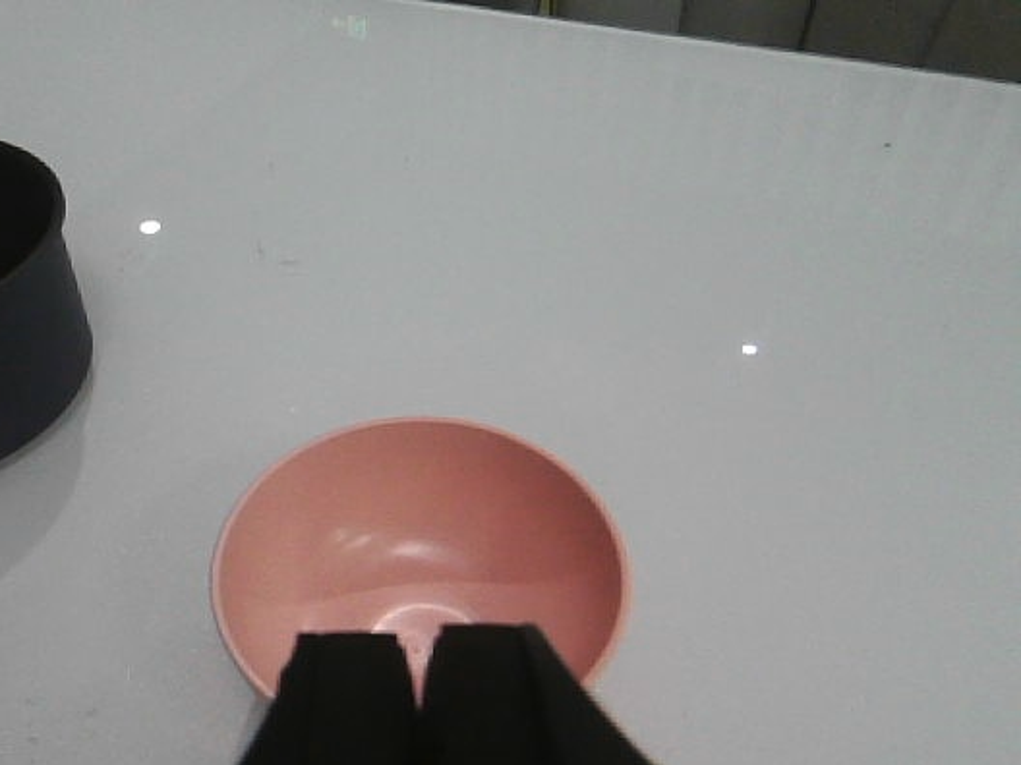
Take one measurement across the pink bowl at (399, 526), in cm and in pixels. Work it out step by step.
Actual span ≈ 15.0 cm
Edge pixels: (212, 562), (622, 544)
Span in the image = √((622 - 212)² + (562 - 544)²) = 410 px
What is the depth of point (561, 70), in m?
0.711
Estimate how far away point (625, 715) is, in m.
0.342
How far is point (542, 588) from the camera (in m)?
0.369
